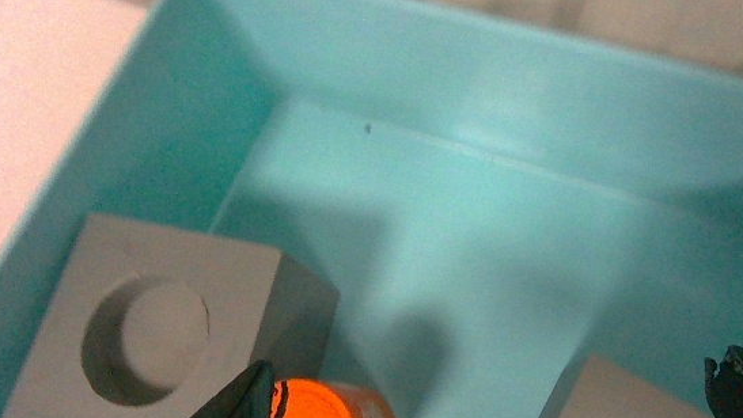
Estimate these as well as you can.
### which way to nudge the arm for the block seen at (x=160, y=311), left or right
Left, I think.

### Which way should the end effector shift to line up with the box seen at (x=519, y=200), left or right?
Right for the box seen at (x=519, y=200).

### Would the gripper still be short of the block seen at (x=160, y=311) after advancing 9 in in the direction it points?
No

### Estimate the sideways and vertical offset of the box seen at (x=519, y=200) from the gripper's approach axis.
Aligning the claw with the box seen at (x=519, y=200) in the gripper's own frame takes 1.6 in to the right and 2.3 in down.

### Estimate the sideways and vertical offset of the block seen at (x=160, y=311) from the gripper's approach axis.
The gripper should go 4.7 in to the left and 2.6 in down.

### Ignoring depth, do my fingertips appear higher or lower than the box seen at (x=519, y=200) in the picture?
In the picture, the fingertips appear lower than the box seen at (x=519, y=200).

